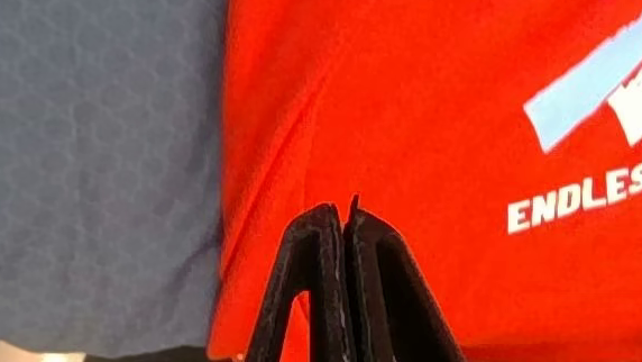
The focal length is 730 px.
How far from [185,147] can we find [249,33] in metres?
0.035

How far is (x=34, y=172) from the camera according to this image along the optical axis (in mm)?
180

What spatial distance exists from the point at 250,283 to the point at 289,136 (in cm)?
5.2

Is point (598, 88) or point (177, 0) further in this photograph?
point (598, 88)

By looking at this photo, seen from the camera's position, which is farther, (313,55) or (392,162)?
(392,162)

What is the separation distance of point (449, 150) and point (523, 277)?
0.063 meters

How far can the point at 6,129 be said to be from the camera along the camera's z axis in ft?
0.567

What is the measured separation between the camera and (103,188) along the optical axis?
0.190 m

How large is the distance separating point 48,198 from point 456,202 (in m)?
0.125

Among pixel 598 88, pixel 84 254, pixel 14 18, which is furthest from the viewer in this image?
pixel 598 88

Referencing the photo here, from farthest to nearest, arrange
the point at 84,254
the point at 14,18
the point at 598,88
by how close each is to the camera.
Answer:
the point at 598,88
the point at 84,254
the point at 14,18

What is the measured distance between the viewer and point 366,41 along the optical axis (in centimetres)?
20.2

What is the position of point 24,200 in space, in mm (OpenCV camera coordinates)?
(-76, 5, 182)

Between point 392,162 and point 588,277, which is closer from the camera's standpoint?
point 392,162

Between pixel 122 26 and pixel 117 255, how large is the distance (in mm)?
65

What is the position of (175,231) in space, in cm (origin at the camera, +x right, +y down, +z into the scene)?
(-4.2, 1.4, 20.7)

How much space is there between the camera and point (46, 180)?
0.597 feet

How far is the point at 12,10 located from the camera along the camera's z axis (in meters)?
0.165

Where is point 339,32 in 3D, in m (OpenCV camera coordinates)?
(0.004, -0.036, 0.186)

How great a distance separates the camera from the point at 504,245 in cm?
25.2

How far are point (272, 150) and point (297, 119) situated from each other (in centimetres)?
1.0

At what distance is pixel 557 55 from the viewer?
0.230m

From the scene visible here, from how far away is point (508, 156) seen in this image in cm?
23.8
